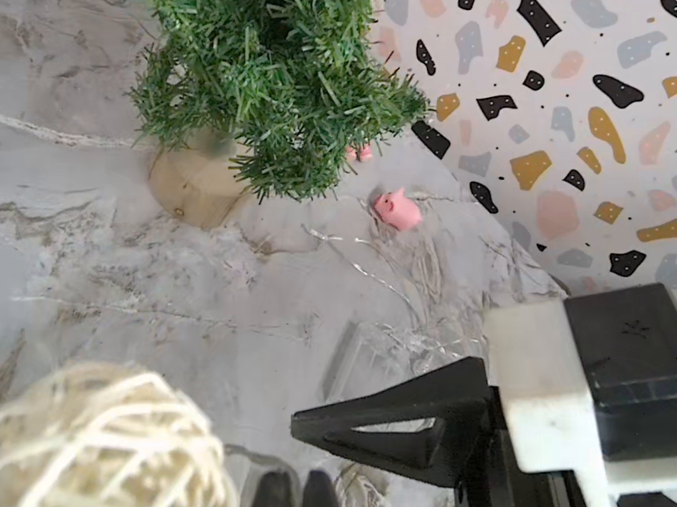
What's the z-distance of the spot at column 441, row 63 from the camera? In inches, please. About 26.3 in from the camera.
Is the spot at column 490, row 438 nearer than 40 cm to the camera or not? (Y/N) Y
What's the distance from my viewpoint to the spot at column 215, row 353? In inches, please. Around 17.4 in.
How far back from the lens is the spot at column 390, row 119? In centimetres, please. The camera is 30.6 cm from the spot at column 390, row 119.
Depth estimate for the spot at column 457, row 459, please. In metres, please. About 0.221 m from the camera.
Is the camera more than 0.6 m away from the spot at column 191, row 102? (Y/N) N
